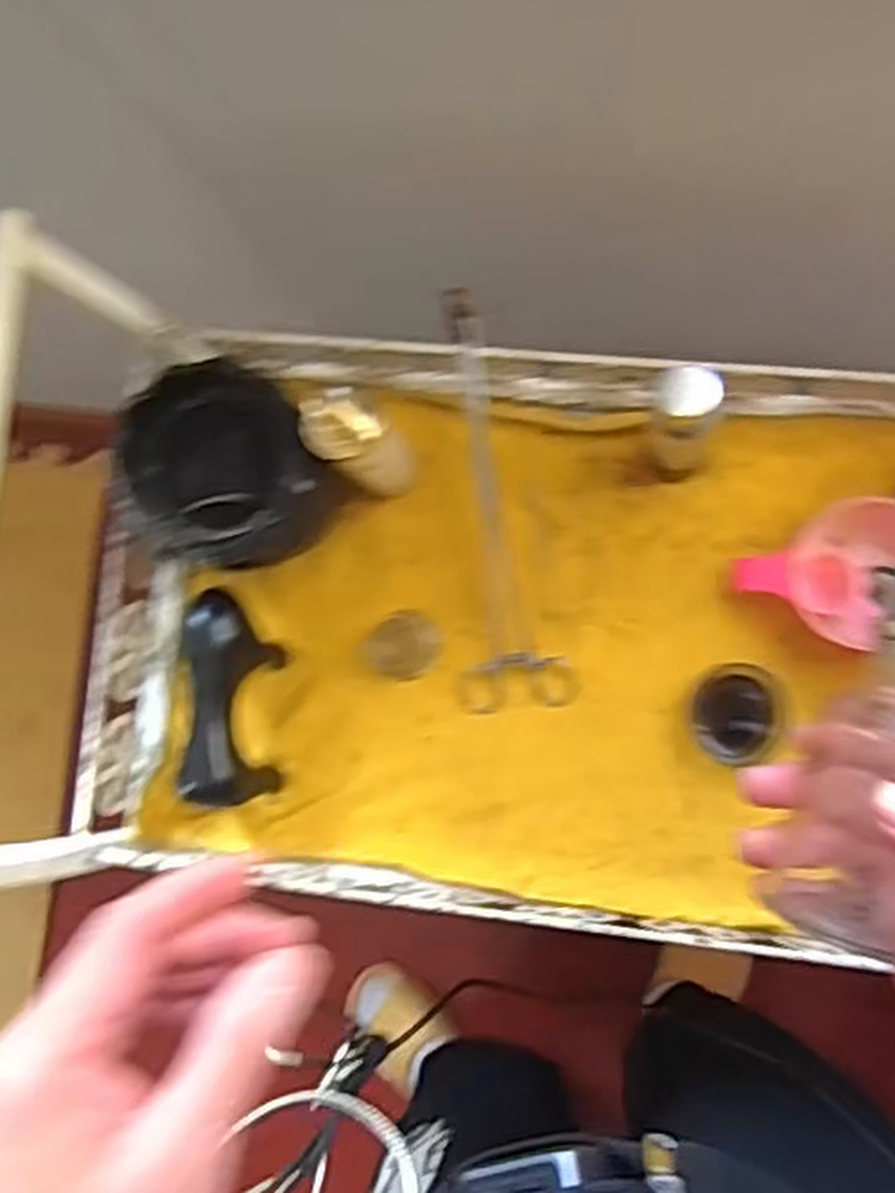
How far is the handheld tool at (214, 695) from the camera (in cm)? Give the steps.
Opposite edges: (222, 586), (217, 808)
Actual span across the view ≈ 13.7 cm
Span in the image = √((222 - 217)² + (808 - 586)²) = 222 px
Focal length ≈ 1050 px
Depth = focal length · actual span / span in the image = 1050 · 13.7 / 222 = 64.8 cm
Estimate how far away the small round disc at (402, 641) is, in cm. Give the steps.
Opposite edges: (362, 645), (443, 645)
Actual span across the view ≈ 5.2 cm
Span in the image = 443 - 362 = 81 px
Depth = focal length · actual span / span in the image = 1050 · 5.2 / 81 = 67.4 cm
